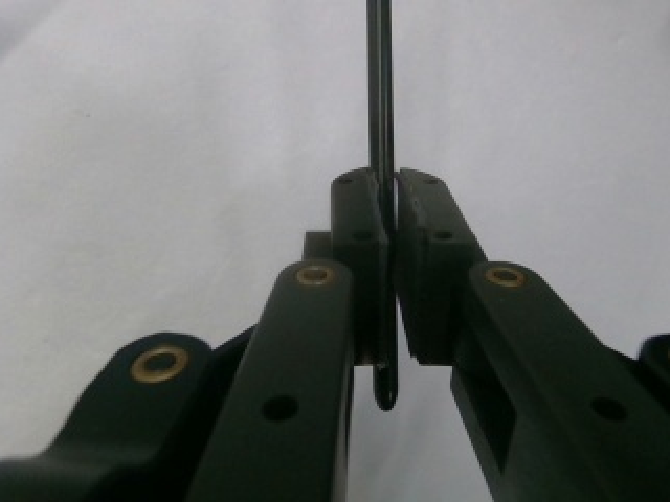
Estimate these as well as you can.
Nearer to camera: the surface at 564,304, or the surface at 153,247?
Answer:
The surface at 564,304.
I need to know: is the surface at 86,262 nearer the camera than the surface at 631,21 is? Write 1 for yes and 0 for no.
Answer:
1
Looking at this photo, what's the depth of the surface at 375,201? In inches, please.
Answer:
Roughly 4.1 inches.
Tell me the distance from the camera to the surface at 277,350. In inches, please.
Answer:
Roughly 2.5 inches.
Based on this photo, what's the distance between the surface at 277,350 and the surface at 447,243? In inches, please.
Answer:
Roughly 1.6 inches.
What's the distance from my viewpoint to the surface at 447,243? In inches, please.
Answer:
Roughly 3.4 inches.
